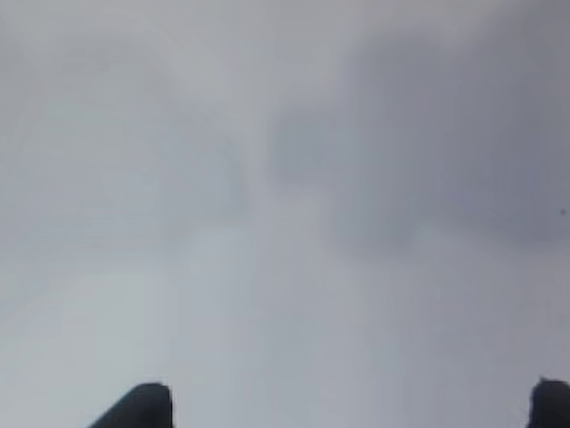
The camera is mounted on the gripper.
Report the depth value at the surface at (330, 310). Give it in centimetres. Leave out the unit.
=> 23.4
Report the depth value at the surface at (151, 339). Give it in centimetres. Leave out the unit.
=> 23.4
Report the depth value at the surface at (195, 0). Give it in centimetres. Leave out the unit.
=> 22.6
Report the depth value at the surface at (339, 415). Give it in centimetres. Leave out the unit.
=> 23.6
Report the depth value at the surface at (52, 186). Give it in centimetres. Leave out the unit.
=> 23.0
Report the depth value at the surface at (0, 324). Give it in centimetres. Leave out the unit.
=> 23.3
